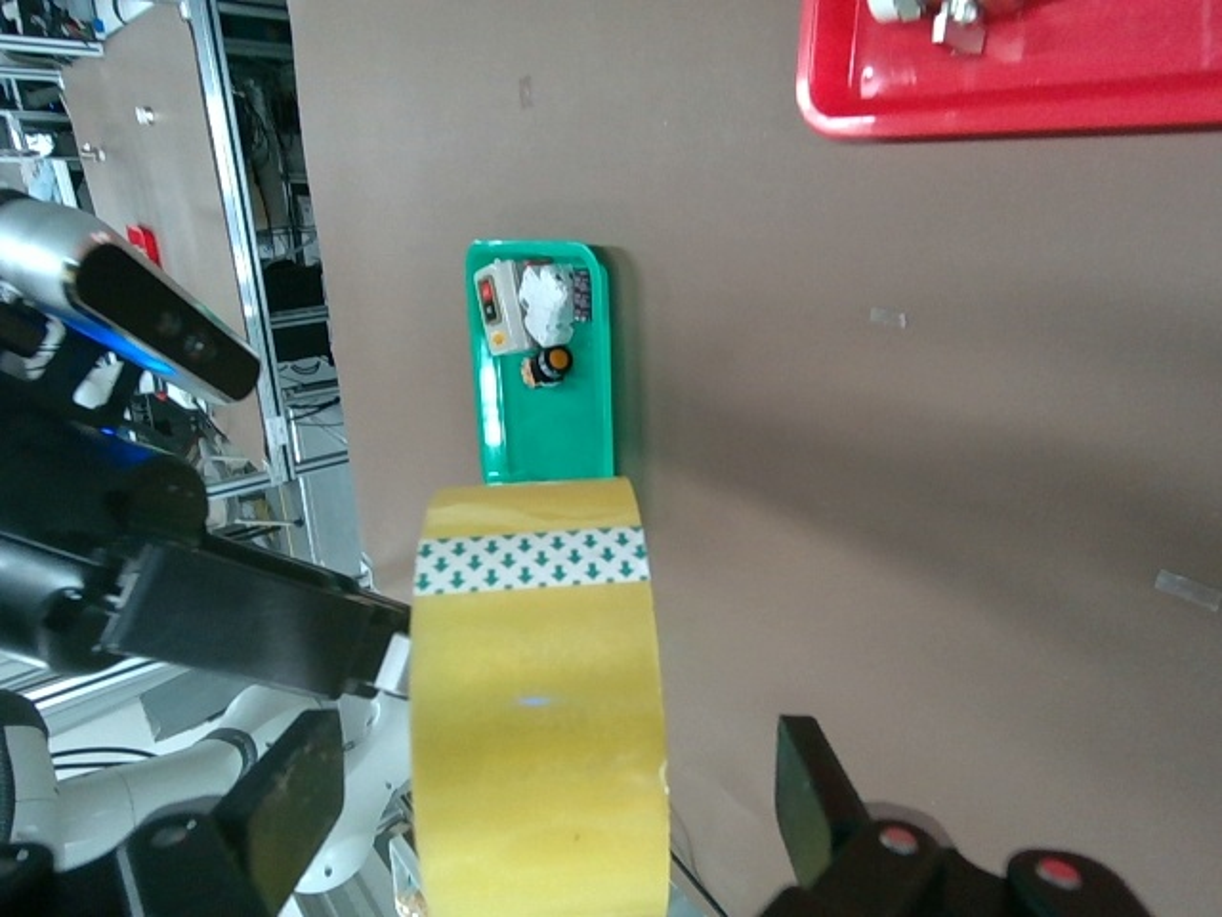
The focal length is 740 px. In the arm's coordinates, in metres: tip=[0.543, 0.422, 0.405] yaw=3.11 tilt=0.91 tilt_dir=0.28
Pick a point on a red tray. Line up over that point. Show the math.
Red tray: at (1066, 65)
Spot straight below the gripper: (567, 730)
Error right in the picture: about -0.076 m, ignoring height (the point only appears right of the landing spot because of the viewpoint)
Error up in the picture: about 0.173 m
Picture right, in the arm's axes = (cos(yaw), sin(yaw)) = (cos(3.11), sin(3.11)) = (-1.000, 0.032)
Picture up, in the arm's axes = (-sin(yaw), cos(yaw)) = (-0.032, -1.000)
Move = error right * picture right + error up * picture up = -0.076 * (-1.000, 0.032) + 0.173 * (-0.032, -1.000) = (0.070, -0.175) m
Target = tip + move = (0.543, 0.422) + (0.070, -0.175) = (0.613, 0.247) m
Length of the move = sqrt(0.070^2 + (-0.175)^2) = 0.188 m
Lined up to begin with (within 0.02 m)? 0.188 >= 0.02, so no
